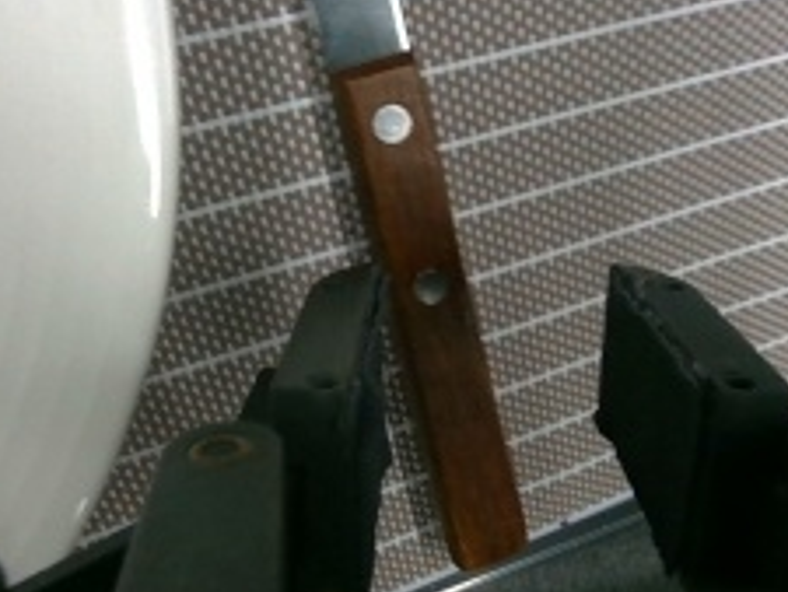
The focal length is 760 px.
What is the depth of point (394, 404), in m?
0.144
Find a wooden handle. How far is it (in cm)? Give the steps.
Position in the image: (383, 85)
Opposite edges: (398, 321), (470, 303)
Apparent span = √((470 - 398)² + (321 - 303)²) = 74 px
True span ≈ 1.2 cm
Distance = focal length · true span / apparent span = 760 · 1.2 / 74 = 12.3 cm
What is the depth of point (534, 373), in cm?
15.3
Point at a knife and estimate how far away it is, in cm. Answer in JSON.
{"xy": [439, 352], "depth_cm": 13.1}
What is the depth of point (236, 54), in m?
0.115
